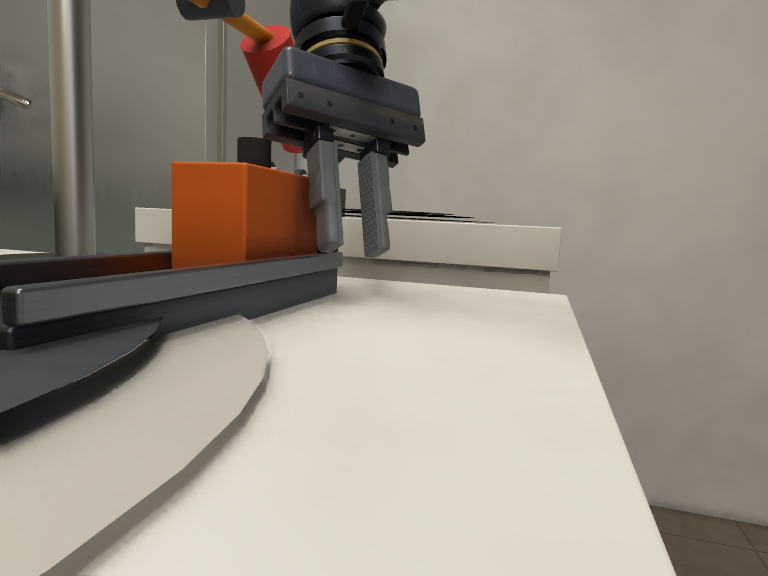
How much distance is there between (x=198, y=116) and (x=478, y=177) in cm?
101.2

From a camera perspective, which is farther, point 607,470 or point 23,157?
point 23,157

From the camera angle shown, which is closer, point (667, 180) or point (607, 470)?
point (607, 470)

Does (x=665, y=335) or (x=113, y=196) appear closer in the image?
(x=113, y=196)

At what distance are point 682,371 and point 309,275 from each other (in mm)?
1891

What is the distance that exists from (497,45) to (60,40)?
1765 millimetres

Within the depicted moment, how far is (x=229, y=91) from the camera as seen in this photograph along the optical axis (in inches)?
66.28

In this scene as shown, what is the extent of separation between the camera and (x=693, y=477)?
1.875 m

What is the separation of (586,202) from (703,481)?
108.8 cm

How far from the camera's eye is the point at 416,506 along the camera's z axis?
0.104m

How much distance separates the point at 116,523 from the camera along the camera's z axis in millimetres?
94

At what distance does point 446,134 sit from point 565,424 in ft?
6.424

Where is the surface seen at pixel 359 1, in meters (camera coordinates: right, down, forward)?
(-0.016, -0.184, 0.333)

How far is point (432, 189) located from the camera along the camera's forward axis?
80.09 inches

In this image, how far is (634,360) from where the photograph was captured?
74.39 inches

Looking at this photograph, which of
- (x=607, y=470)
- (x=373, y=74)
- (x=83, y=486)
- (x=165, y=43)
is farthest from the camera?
(x=165, y=43)

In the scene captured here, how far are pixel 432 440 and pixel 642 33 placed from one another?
206.2cm

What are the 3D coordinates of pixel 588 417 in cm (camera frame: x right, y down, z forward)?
(6.2, 4.0, 15.8)

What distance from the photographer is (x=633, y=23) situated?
1.775 metres

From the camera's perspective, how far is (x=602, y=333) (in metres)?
1.911

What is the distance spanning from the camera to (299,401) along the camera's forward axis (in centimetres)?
16.0

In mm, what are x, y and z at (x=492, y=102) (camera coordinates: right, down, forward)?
(404, -692, 1935)

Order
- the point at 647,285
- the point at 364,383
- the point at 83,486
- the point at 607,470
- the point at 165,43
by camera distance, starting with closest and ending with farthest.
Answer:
the point at 83,486
the point at 607,470
the point at 364,383
the point at 165,43
the point at 647,285
